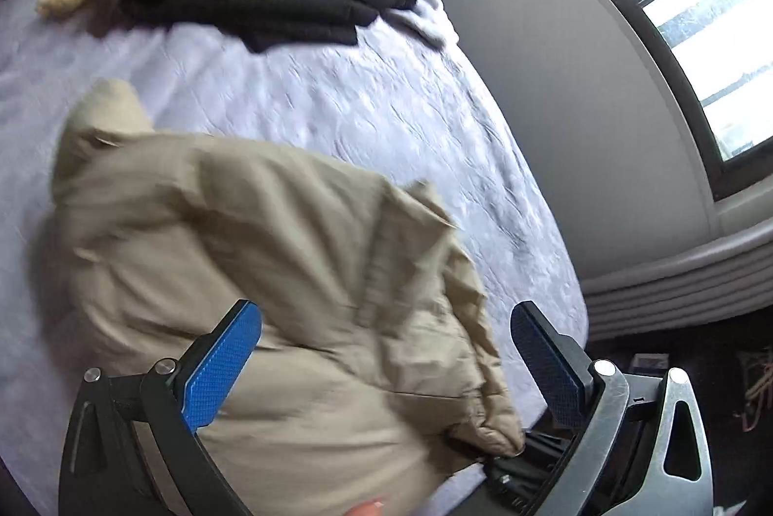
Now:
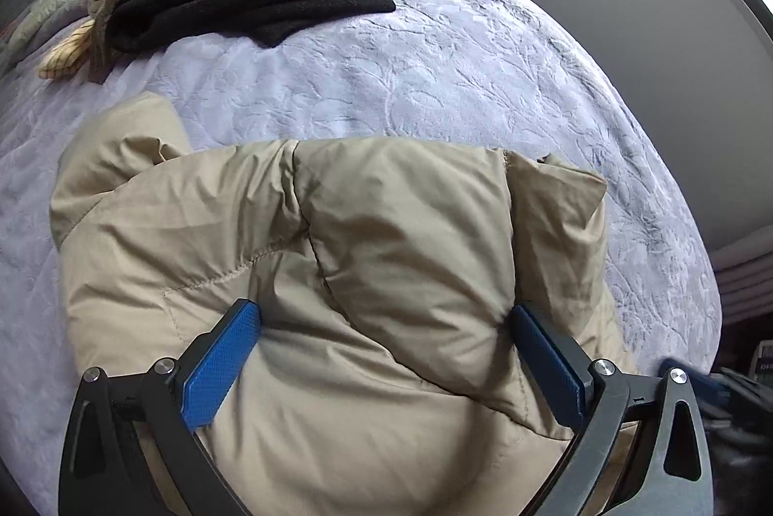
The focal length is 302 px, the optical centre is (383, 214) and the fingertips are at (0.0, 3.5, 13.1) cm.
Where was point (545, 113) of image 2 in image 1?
[448, 148]
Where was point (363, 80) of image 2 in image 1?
[324, 101]
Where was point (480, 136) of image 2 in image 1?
[399, 157]
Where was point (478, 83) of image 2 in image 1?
[404, 119]
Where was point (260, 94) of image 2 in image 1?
[248, 94]
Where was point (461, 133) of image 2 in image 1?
[386, 152]
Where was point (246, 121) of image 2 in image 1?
[236, 113]
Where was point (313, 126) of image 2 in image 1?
[284, 129]
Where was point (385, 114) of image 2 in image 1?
[336, 131]
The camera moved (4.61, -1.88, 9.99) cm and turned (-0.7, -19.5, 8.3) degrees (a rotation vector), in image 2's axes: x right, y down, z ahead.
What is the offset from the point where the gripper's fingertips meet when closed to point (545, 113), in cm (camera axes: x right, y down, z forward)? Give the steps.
Match in image 1: (448, 148)
Lens distortion: too large to triangulate
Depth ≈ 27.0 cm
Right of the camera ≈ 16.8 cm
Down from the camera ≈ -10.6 cm
Offset = (right, down, depth) - fingertips = (16.8, -10.6, 27.0) - (0.0, 3.5, 13.1) = (16.8, -14.1, 13.9) cm
Between the fingers? no
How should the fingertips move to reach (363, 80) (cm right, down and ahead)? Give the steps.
Match in image 1: (324, 101)
Lens distortion: too large to triangulate
Depth ≈ 25.3 cm
Right of the camera ≈ -1.9 cm
Down from the camera ≈ -12.1 cm
Offset = (right, down, depth) - fingertips = (-1.9, -12.1, 25.3) - (0.0, 3.5, 13.1) = (-1.9, -15.6, 12.2) cm
Between the fingers? no
